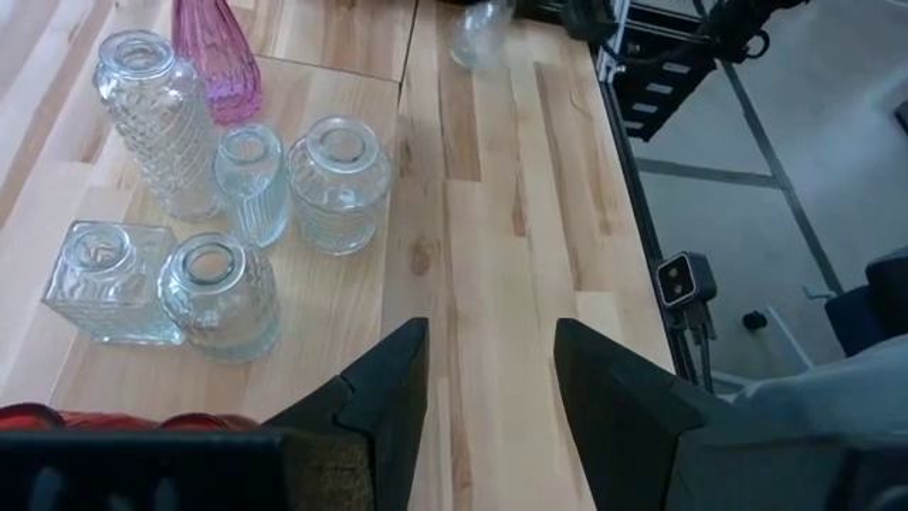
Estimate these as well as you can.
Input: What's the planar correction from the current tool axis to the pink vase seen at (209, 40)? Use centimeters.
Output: Go 20.3 centimeters to the left and 9.4 centimeters up.
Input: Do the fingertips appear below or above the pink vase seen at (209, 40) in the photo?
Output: In the photo, the fingertips are below the pink vase seen at (209, 40).
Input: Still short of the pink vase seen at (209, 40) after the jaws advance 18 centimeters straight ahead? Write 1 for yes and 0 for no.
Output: 1
